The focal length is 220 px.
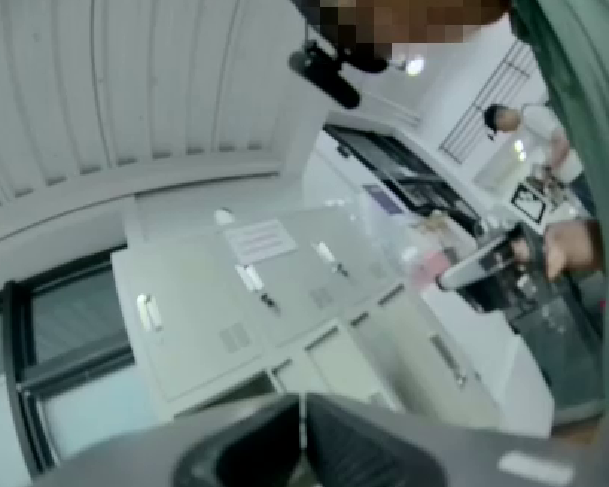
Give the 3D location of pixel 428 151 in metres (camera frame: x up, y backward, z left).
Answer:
(2.752, -5.934, -3.528)

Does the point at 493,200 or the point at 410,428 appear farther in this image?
the point at 493,200

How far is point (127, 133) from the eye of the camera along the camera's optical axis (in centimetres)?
114.0

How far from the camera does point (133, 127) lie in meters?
1.140

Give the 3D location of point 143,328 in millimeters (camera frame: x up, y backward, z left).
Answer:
(-192, -440, 387)

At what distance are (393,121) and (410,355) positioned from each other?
25.240 feet

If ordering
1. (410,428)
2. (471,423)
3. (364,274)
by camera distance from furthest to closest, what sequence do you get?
1. (364,274)
2. (471,423)
3. (410,428)

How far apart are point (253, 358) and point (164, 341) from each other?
21.9 centimetres

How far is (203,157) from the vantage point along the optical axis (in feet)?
5.142

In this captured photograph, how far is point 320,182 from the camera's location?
2.145 metres

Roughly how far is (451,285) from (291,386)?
0.431 metres

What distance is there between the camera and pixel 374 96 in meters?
5.407

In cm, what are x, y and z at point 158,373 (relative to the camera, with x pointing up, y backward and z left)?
(-27.7, -39.0, 32.7)

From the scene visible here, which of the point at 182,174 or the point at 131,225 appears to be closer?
the point at 131,225

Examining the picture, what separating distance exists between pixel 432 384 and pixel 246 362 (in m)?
0.458

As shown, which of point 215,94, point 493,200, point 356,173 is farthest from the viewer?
point 493,200

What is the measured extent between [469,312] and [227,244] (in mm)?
1033

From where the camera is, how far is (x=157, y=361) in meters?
0.405

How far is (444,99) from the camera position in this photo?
5.788 metres

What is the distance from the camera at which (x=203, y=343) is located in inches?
18.49

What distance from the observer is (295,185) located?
1953 millimetres

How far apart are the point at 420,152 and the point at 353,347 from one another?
7.159 metres

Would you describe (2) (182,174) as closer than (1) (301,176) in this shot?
Yes
